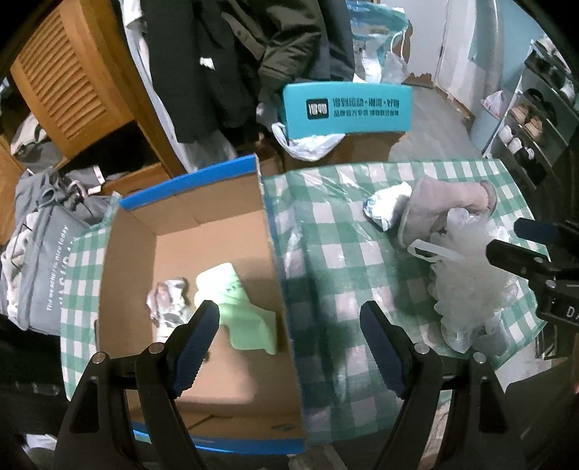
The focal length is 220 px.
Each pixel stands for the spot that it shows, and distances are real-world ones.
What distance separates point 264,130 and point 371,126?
19.19 inches

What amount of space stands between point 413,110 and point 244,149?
3.688 ft

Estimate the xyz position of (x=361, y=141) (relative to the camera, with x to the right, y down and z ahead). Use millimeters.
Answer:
(200, -278, 538)

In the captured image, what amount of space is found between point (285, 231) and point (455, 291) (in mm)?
241

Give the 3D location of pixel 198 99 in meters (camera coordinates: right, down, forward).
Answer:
(-0.217, -0.347, 0.420)

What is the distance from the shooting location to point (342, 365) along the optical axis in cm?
23.0

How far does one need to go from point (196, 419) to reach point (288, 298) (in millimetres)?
204

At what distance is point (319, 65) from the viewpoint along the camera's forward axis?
0.396 meters

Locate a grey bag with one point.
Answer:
(40, 268)

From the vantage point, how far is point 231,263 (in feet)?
1.040

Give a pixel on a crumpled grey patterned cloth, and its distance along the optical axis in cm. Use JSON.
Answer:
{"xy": [168, 300], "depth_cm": 26.9}

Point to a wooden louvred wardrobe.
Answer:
[69,83]

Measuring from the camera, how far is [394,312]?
0.866 feet

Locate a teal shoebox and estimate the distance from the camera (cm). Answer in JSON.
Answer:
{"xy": [347, 109], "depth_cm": 44.5}

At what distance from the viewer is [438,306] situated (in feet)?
0.728

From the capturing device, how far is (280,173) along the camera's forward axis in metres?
0.728

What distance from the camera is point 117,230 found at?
25.0 cm

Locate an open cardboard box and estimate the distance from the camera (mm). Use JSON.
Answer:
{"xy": [188, 231], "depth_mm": 350}

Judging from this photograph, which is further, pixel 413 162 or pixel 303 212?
pixel 413 162

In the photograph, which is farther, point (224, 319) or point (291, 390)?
point (224, 319)

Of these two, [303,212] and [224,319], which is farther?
[303,212]

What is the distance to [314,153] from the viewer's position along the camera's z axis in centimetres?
50.5

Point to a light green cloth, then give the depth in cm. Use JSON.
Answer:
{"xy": [239, 307], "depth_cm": 26.9}
